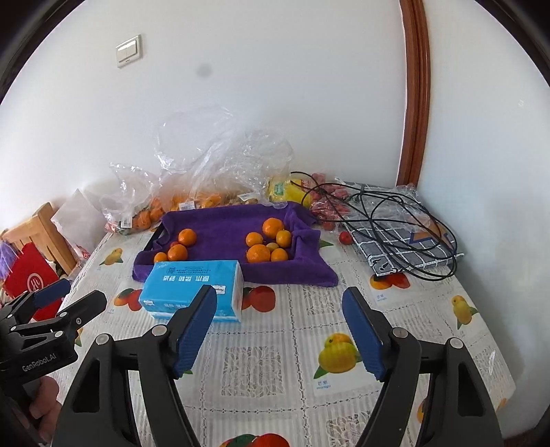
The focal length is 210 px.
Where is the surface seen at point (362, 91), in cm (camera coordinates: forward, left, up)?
(45.8, -23.0, 39.3)

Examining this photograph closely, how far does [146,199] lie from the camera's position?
401mm

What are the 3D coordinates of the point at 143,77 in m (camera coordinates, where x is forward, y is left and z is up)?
(0.383, 0.384, 0.442)

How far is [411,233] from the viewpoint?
0.42 meters

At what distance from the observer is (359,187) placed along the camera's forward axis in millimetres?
536

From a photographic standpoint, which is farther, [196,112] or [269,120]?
[269,120]

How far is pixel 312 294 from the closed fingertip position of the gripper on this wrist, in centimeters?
21.6

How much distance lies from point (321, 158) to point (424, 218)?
13.03 inches

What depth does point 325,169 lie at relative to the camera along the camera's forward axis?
0.60m

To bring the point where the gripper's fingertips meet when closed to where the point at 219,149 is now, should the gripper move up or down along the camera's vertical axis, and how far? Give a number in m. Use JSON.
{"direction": "up", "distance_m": 0.219}

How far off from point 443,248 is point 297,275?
33.7 centimetres

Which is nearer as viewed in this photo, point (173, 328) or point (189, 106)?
point (173, 328)

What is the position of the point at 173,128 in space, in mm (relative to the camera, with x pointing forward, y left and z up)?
(372, 225, 225)

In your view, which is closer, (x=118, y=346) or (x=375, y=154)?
(x=118, y=346)

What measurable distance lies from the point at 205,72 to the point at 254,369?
64.4 cm

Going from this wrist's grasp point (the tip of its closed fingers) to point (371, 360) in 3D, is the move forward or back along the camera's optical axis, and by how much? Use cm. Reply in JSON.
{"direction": "back", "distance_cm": 6.0}

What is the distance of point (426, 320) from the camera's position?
10.10 inches

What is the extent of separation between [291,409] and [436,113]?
0.71 m

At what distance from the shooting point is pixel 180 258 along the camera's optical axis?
1.250ft

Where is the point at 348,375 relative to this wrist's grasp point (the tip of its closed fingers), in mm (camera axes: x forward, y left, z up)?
(85, -86, -141)

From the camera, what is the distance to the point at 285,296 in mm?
329

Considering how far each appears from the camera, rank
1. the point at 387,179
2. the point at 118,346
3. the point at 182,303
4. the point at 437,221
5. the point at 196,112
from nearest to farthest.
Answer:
the point at 118,346 → the point at 182,303 → the point at 196,112 → the point at 437,221 → the point at 387,179

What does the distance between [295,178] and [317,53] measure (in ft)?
1.20

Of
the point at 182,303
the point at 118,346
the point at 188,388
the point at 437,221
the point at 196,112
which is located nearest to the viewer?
the point at 118,346

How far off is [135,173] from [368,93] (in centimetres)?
63.7

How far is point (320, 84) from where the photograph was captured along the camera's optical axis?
450 millimetres

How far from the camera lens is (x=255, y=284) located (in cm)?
35.4
